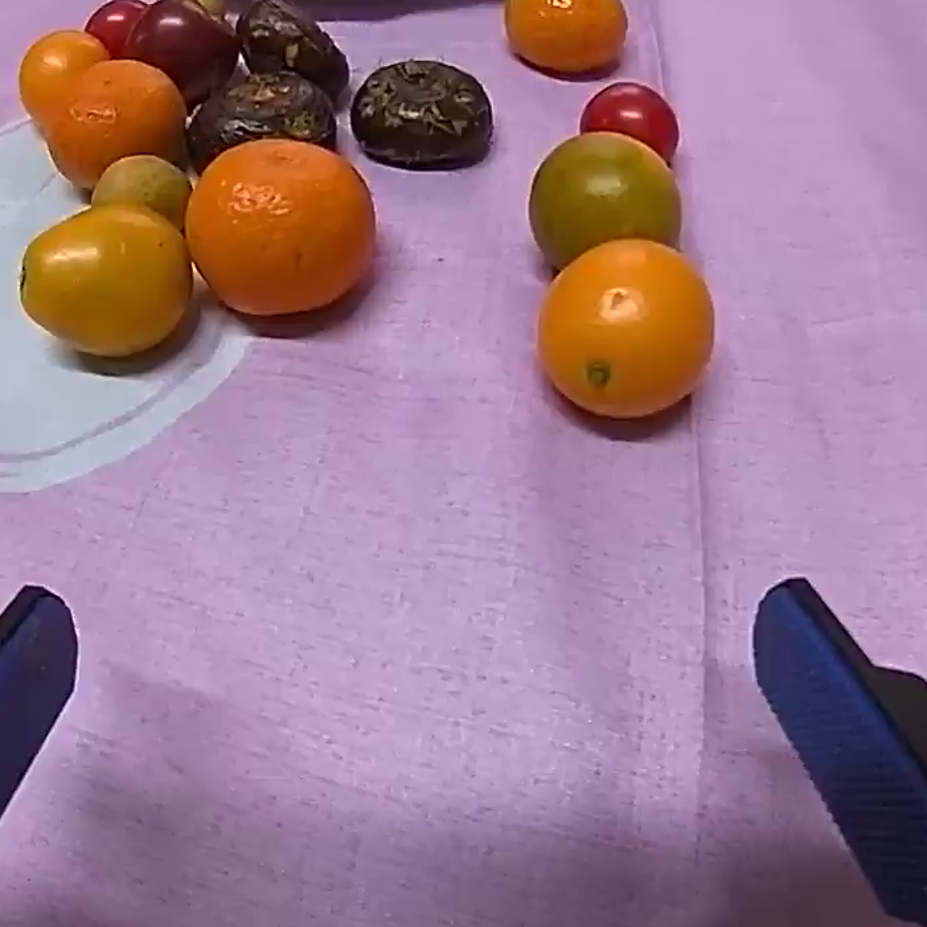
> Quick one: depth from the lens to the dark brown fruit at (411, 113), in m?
0.226 m
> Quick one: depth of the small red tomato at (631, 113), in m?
0.218 m
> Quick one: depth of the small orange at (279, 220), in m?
0.175 m
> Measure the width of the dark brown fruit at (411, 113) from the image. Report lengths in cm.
4.2 cm
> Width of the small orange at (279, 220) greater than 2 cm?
yep
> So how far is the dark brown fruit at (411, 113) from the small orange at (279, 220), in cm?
7.1 cm
